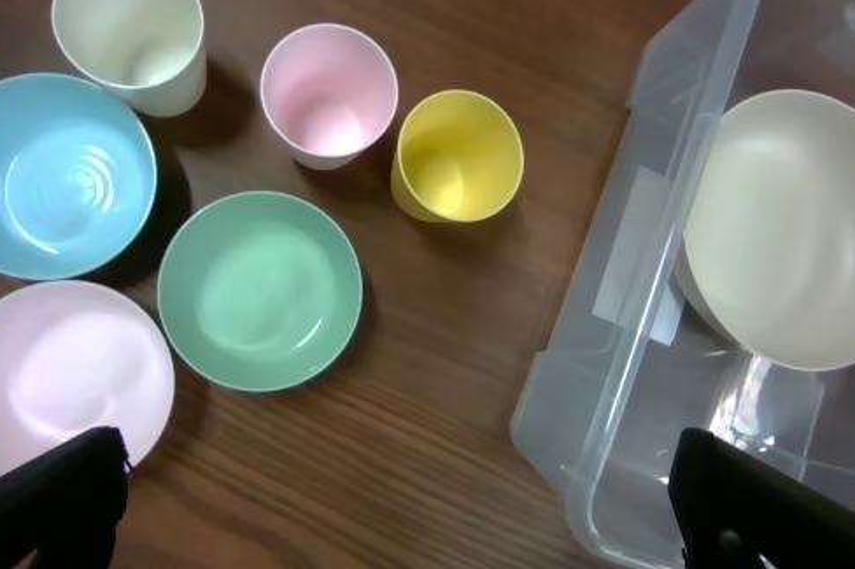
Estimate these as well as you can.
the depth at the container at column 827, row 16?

37.6 centimeters.

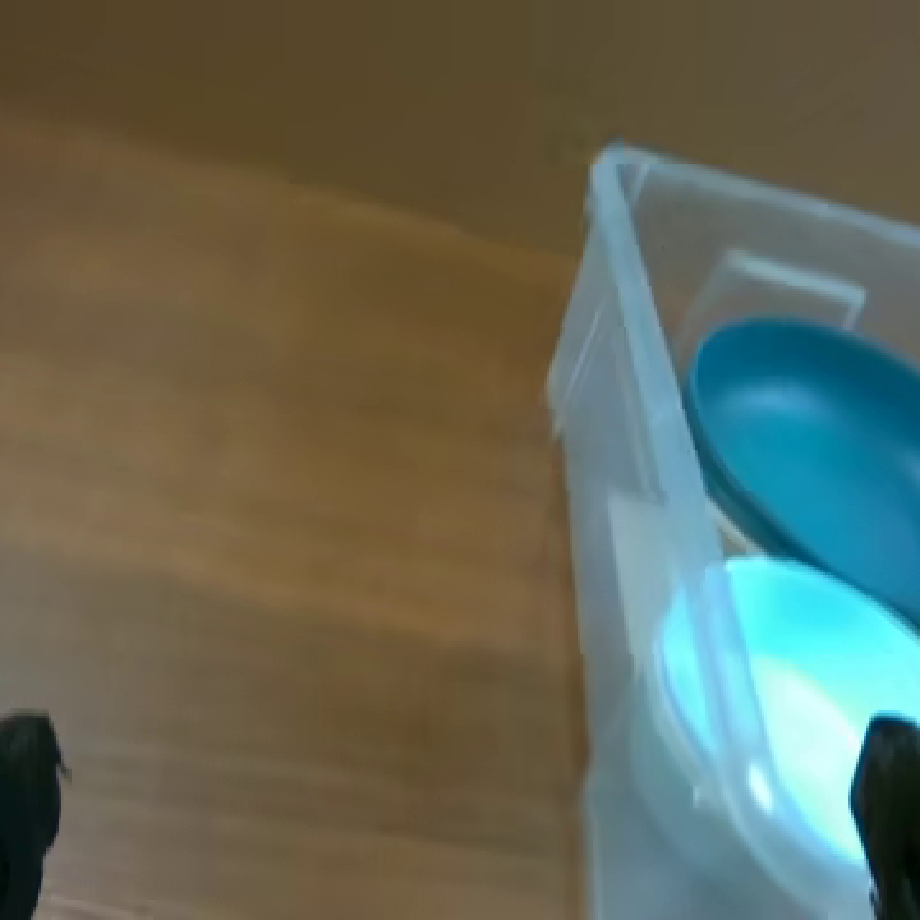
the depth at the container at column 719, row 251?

46.7 centimeters.

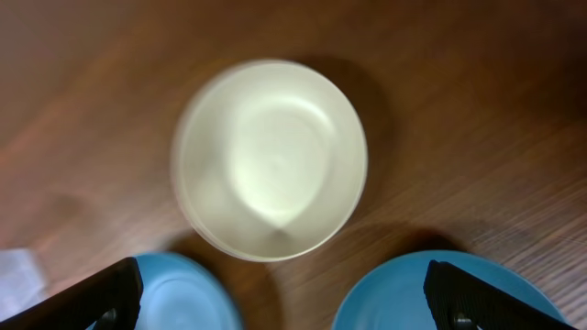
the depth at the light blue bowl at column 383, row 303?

30.2 centimeters.

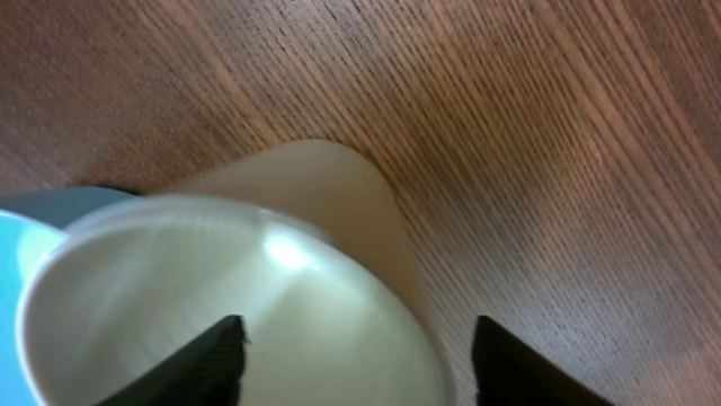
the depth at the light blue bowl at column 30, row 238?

15.0 centimeters.

